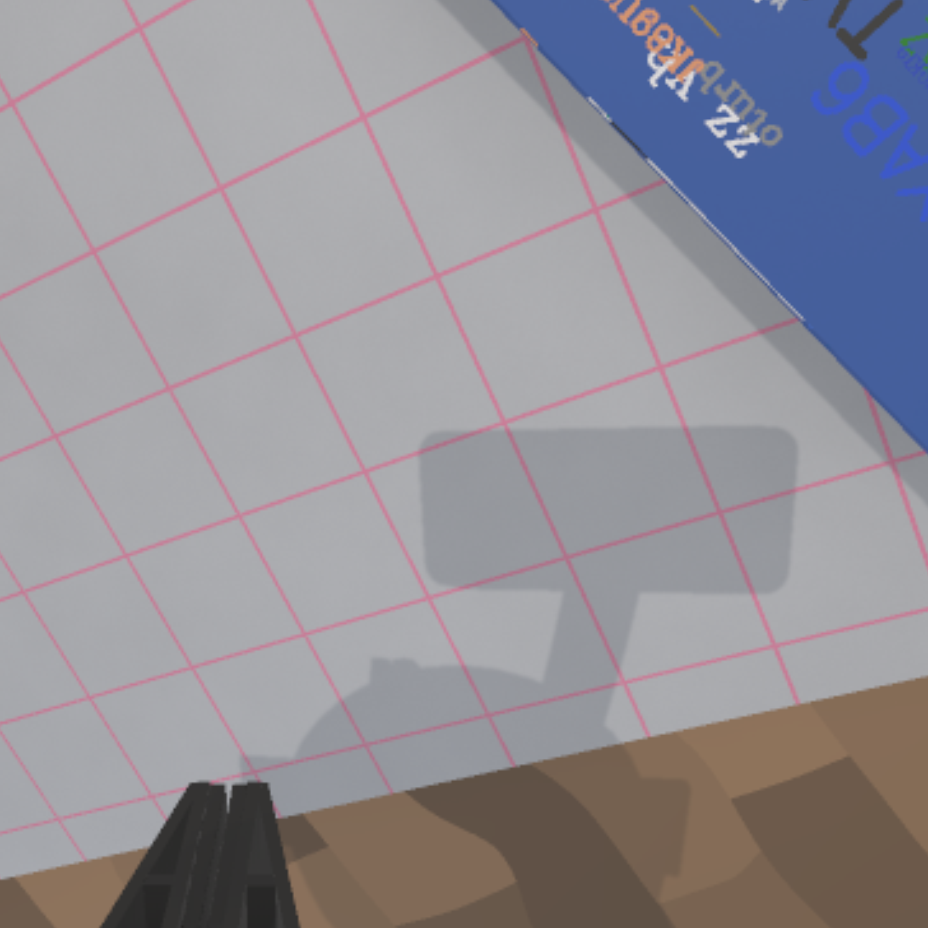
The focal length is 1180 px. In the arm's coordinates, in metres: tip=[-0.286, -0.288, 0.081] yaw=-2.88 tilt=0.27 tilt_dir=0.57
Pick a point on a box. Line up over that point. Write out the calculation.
Box: pixel (891, 121)
Where the gripper would land: (436, 431)
Error right in the picture ≈ 0.071 m
Error up in the picture ≈ 0.069 m
Picture right, in the arm's axes = (cos(yaw), sin(yaw)) = (cos(-2.88), sin(-2.88)) = (-0.966, -0.259)
Picture up, in the arm's axes = (-sin(yaw), cos(yaw)) = (0.259, -0.966)
Move = error right × picture right + error up × picture up = 0.071 × (-0.966, -0.259) + 0.069 × (0.259, -0.966) = (-0.051, -0.085) m
Target = tip + move = (-0.286, -0.288) + (-0.051, -0.085) = (-0.337, -0.373) m
Distance to move = √((-0.051)² + (-0.085)²) = 0.099 m
Lined up before the move (within 0.02 m)? 0.099 ≥ 0.02, so no
